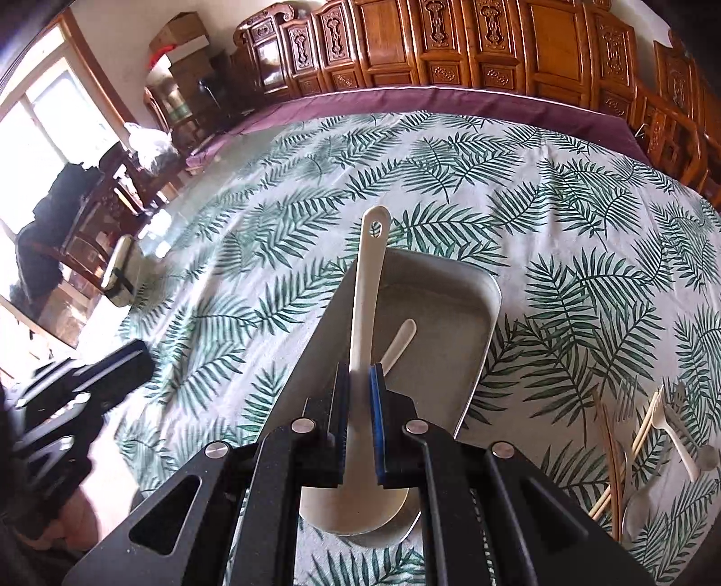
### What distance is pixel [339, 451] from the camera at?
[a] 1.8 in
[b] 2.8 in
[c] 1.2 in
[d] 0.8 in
b

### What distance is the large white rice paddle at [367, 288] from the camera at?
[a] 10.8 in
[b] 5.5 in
b

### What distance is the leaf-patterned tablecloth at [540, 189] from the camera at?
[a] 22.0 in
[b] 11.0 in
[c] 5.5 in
b

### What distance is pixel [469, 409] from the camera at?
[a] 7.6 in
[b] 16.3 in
a

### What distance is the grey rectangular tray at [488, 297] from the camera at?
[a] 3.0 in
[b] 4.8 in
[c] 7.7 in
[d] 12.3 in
c

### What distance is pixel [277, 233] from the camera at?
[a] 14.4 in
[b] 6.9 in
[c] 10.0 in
a

